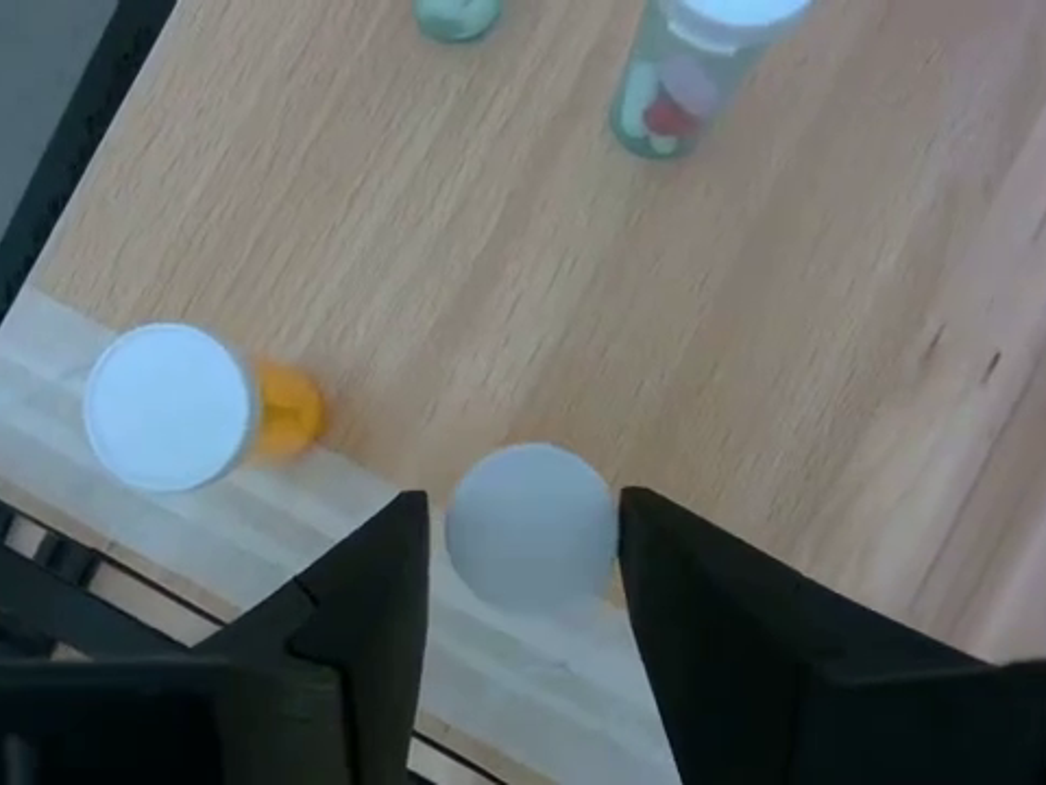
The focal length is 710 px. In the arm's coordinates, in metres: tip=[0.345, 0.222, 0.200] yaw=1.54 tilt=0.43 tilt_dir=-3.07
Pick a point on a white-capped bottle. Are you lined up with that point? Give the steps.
White-capped bottle: at (530, 524)
Where the gripper would land: (523, 522)
Gap right in the image ≈ 0.000 m
Gap up in the image ≈ 0.001 m
Image right, in the arm's axes = (cos(yaw), sin(yaw)) = (cos(1.54), sin(1.54)) = (0.031, 1.000)
Image up, in the arm's axes = (-sin(yaw), cos(yaw)) = (-1.000, 0.031)
Move = gap right * image right + gap up * image up = 0.000 * (0.031, 1.000) + 0.001 * (-1.000, 0.031) = (-0.001, 0.000) m
Target = tip + move = (0.345, 0.222) + (-0.001, 0.000) = (0.344, 0.222) m
Length of the move = sqrt((-0.001)^2 + 0.000^2) = 0.001 m
Lined up (within 0.02 m)? 0.001 < 0.02, so yes
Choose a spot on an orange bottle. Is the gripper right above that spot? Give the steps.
Orange bottle: at (190, 408)
Where the gripper would land: (523, 522)
Gap right in the image ≈ -0.051 m
Gap up in the image ≈ 0.017 m
Image right, in the arm's axes = (cos(yaw), sin(yaw)) = (cos(1.54), sin(1.54)) = (0.031, 1.000)
Image up, in the arm's axes = (-sin(yaw), cos(yaw)) = (-1.000, 0.031)
Move = gap right * image right + gap up * image up = -0.051 * (0.031, 1.000) + 0.017 * (-1.000, 0.031) = (-0.019, -0.050) m
Target = tip + move = (0.345, 0.222) + (-0.019, -0.050) = (0.326, 0.172) m
Length of the move = sqrt((-0.019)^2 + (-0.050)^2) = 0.053 m
Lined up (within 0.02 m)? 0.053 >= 0.02, so no
